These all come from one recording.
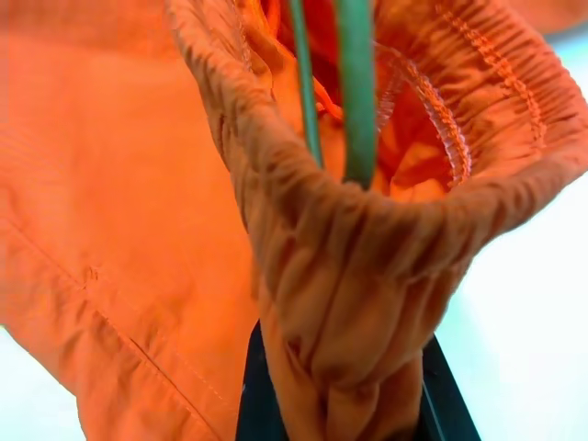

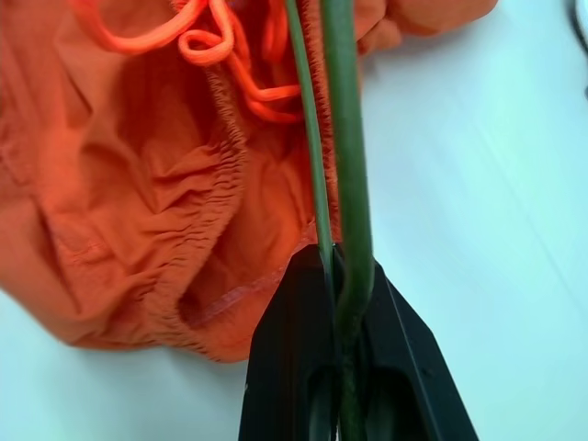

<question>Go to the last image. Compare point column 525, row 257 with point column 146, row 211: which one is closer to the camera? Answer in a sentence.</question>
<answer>That would be point column 146, row 211.</answer>
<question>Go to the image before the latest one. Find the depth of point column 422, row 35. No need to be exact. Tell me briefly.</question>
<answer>Close to 9cm.</answer>
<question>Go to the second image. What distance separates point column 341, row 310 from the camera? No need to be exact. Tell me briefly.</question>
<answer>6cm from the camera.</answer>
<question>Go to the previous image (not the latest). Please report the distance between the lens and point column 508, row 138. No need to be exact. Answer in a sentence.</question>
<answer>I'd estimate 7cm.</answer>
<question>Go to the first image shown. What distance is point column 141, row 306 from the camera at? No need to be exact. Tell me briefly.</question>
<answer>Maybe 12cm.</answer>
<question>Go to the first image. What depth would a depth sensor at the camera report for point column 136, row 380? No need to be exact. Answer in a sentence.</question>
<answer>It's about 11cm away.</answer>
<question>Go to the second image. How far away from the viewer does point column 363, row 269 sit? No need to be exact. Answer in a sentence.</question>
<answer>Point column 363, row 269 sits about 6cm away.</answer>
